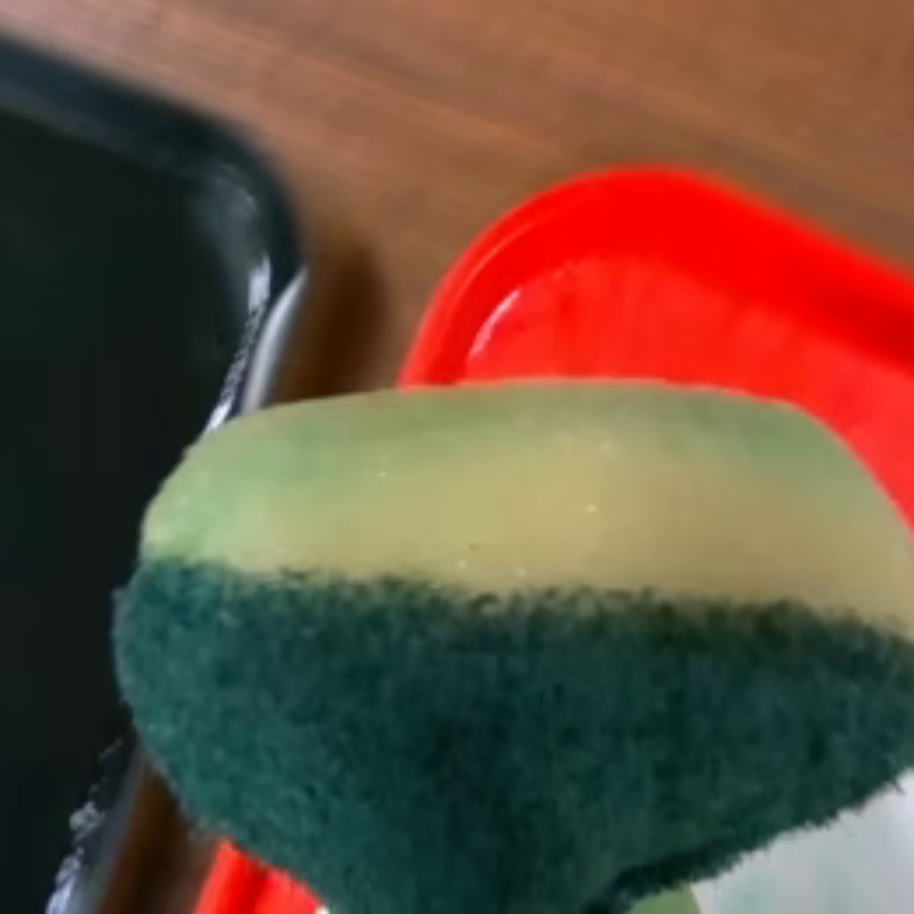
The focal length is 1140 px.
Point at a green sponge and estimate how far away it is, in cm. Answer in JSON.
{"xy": [534, 632], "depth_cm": 6.9}
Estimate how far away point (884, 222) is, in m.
0.256
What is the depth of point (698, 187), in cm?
23.2
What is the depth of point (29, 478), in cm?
23.0
